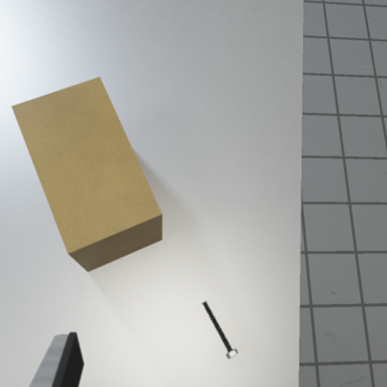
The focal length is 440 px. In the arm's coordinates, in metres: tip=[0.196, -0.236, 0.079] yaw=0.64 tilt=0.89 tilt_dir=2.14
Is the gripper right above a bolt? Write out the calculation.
Bolt: at (223, 338)
Where the gripper would land, going straight down: (208, 342)
Error right in the image ≈ 0.006 m
Error up in the image ≈ 0.002 m
Image right, in the arm's axes = (cos(yaw), sin(yaw)) = (cos(0.64), sin(0.64)) = (0.802, 0.597)
Image up, in the arm's axes = (-sin(yaw), cos(yaw)) = (-0.597, 0.802)
Move = error right × image right + error up × image up = 0.006 × (0.802, 0.597) + 0.002 × (-0.597, 0.802) = (0.004, 0.005) m
Goal = tip + move = (0.196, -0.236) + (0.004, 0.005) = (0.200, -0.231) m
Length of the move = √(0.004² + 0.005²) = 0.006 m
Lined up (within 0.02 m)? 0.006 < 0.02, so yes
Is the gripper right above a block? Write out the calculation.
Block: at (89, 174)
Where the gripper would land, going straight down: (208, 342)
Error right in the image ≈ -0.049 m
Error up in the image ≈ 0.061 m
Image right, in the arm's axes = (cos(yaw), sin(yaw)) = (cos(0.64), sin(0.64)) = (0.802, 0.597)
Image up, in the arm's axes = (-sin(yaw), cos(yaw)) = (-0.597, 0.802)
Move = error right × image right + error up × image up = -0.049 × (0.802, 0.597) + 0.061 × (-0.597, 0.802) = (-0.076, 0.020) m
Goal = tip + move = (0.196, -0.236) + (-0.076, 0.020) = (0.120, -0.216) m
Length of the move = √((-0.076)² + 0.020²) = 0.079 m
Lined up (within 0.02 m)? 0.079 ≥ 0.02, so no
